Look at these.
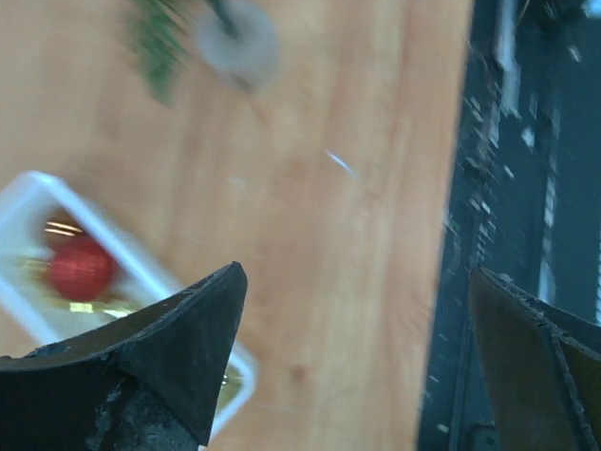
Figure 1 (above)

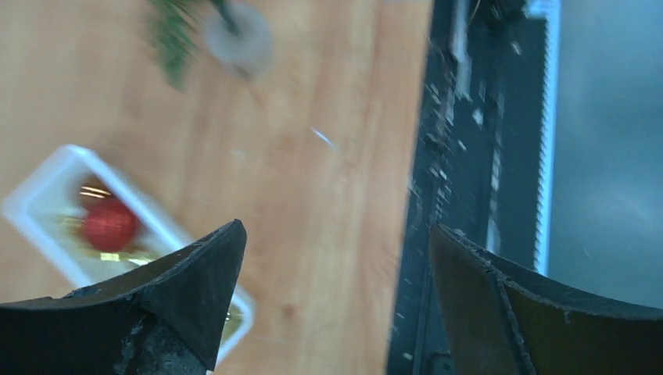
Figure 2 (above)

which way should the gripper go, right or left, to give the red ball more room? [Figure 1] right
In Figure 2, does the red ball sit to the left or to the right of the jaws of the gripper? left
